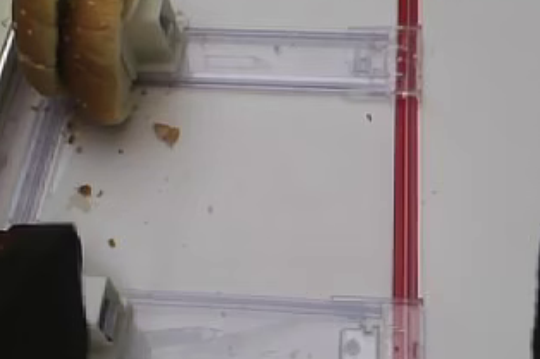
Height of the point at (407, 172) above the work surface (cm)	0.0
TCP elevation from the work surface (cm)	21.6
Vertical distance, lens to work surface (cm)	33.3
